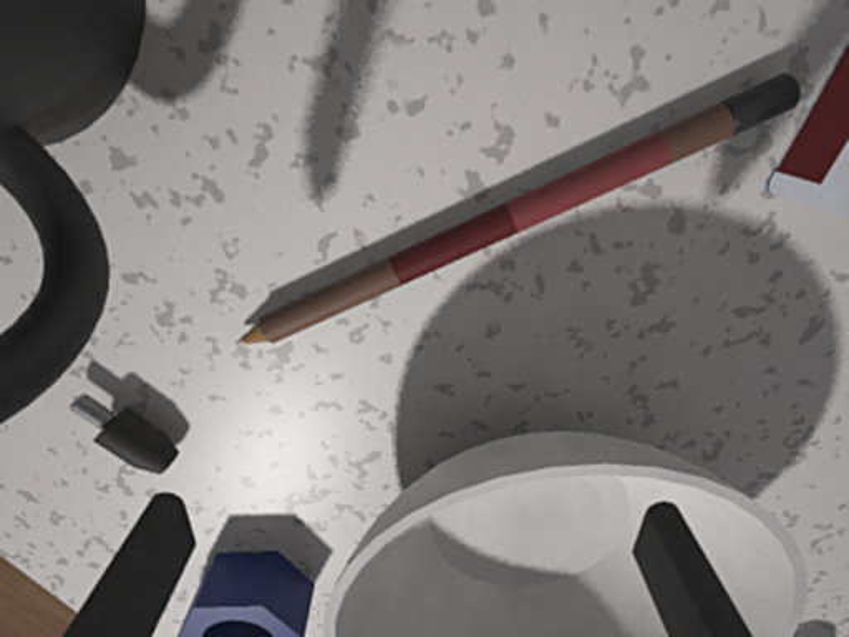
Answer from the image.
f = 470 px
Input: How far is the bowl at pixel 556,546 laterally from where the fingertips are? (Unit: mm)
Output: 48 millimeters right
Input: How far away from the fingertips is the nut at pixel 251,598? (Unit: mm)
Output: 102 millimeters
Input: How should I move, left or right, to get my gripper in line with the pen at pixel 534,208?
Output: right
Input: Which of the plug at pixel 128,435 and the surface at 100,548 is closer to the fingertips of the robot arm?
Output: the plug at pixel 128,435
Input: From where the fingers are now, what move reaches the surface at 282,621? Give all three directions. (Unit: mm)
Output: 46 millimeters left / 87 millimeters down / 32 millimeters forward
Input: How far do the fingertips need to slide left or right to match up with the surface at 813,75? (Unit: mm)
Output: 87 millimeters right
